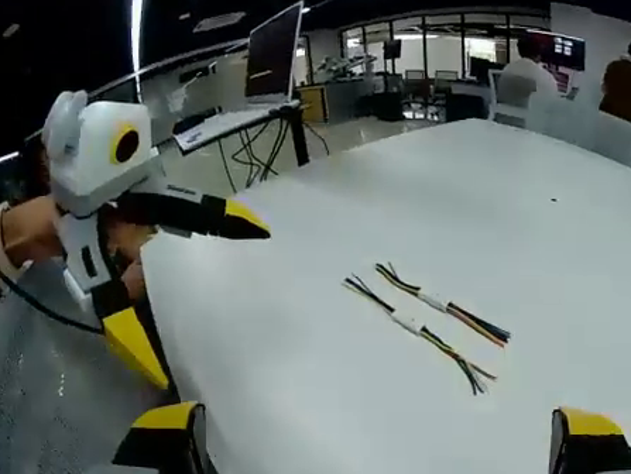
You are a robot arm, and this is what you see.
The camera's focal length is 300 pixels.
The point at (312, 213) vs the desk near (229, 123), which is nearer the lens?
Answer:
point at (312, 213)
